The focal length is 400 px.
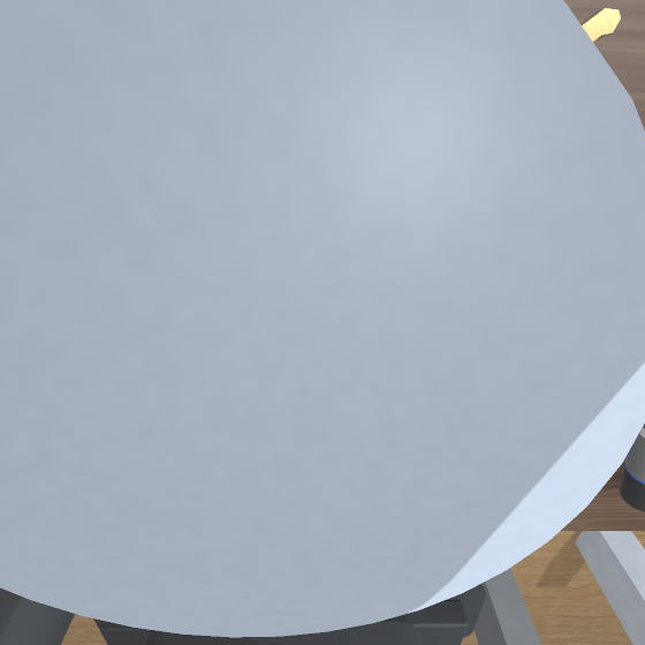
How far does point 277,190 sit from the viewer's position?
0.032ft

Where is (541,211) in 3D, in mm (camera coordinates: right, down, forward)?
(6, -3, 10)

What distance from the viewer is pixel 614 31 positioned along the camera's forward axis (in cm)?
12.0

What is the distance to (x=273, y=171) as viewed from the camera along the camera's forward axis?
9 mm

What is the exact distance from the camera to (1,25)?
8mm

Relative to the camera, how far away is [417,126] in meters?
0.009

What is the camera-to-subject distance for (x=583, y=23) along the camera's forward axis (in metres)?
0.118

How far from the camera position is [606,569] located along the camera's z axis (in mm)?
1176

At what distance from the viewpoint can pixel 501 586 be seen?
122.5 centimetres

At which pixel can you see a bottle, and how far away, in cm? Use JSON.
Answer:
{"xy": [306, 303], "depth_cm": 1.1}

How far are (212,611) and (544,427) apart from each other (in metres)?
0.018

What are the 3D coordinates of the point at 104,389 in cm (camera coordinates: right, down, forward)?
(-0.7, 0.2, 1.3)

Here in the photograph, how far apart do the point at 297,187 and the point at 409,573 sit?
0.71 inches
